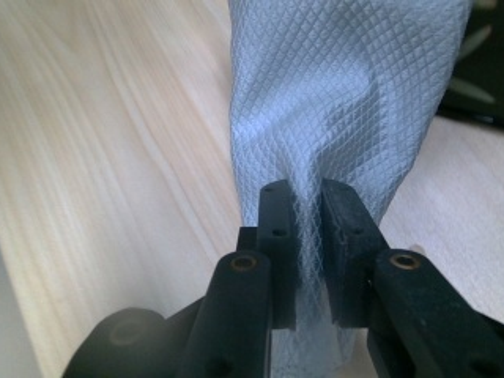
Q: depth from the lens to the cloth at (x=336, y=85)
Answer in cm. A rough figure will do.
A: 9 cm
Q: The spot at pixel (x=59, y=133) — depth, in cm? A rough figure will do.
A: 16 cm
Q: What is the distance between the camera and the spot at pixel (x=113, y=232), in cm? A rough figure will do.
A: 15 cm
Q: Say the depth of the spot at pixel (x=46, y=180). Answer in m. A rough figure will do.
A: 0.16 m
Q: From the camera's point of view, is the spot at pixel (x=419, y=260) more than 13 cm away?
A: no
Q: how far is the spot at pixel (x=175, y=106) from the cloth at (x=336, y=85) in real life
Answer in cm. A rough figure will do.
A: 8 cm
